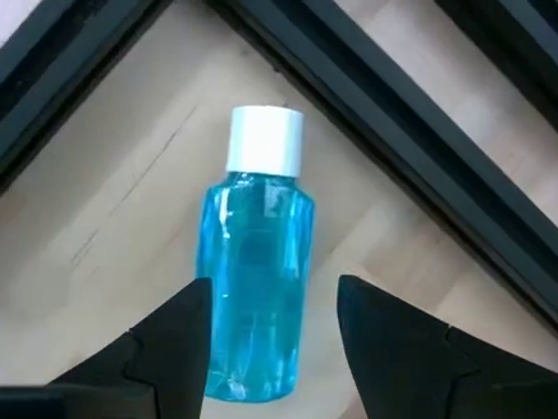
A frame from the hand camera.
Project the fingertip-to-white cap vector onto the approach axis: how long is it?
(A) 57 mm
(B) 30 mm
Answer: B
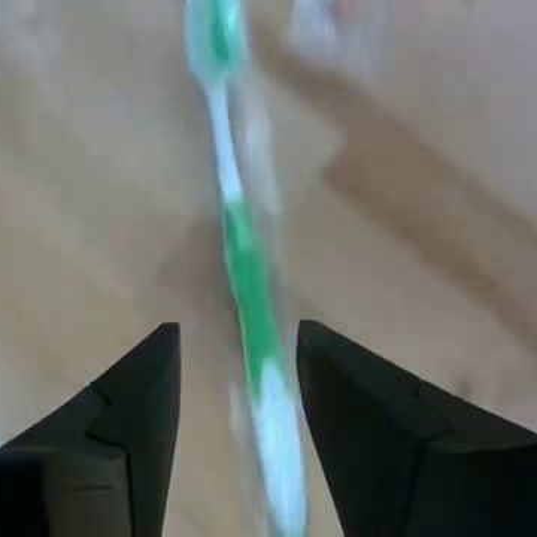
Project the fingertip-to-green-bristled toothbrush at column 215, row 27 vector onto the approach axis: how long is it?
(A) 63 mm
(B) 130 mm
Answer: A
